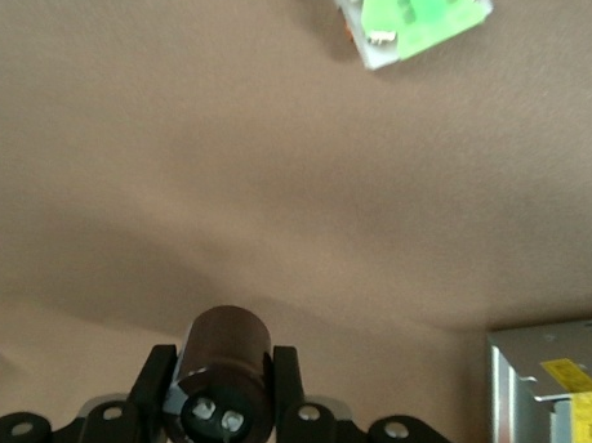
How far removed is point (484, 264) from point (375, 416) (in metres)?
0.08

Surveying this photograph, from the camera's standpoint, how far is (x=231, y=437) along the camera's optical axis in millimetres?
134

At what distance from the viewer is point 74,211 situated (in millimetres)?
175

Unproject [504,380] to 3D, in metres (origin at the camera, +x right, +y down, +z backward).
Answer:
(0.077, 0.059, -0.194)

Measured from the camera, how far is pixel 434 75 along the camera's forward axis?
167 mm

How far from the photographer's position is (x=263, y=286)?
0.19 m

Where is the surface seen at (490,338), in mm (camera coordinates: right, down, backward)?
(75, 45, -200)

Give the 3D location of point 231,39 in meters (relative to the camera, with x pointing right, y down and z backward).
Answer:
(-0.021, -0.059, -0.159)

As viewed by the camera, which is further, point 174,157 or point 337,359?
point 337,359

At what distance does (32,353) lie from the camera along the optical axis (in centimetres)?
19.4

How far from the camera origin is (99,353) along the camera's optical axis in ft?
0.64

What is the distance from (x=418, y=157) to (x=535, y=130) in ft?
0.13

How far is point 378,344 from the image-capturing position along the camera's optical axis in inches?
7.89

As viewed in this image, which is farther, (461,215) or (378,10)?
(461,215)

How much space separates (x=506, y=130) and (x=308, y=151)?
6.7cm

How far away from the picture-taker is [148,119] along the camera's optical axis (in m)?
0.17

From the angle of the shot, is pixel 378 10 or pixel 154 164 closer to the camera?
pixel 378 10

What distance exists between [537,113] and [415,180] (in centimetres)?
4.5

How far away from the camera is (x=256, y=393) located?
0.436 ft

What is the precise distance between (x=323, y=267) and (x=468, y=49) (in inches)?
3.51

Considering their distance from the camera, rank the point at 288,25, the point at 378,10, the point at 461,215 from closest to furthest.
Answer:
the point at 378,10
the point at 288,25
the point at 461,215

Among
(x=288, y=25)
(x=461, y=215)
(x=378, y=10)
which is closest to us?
(x=378, y=10)

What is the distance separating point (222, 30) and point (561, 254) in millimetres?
145
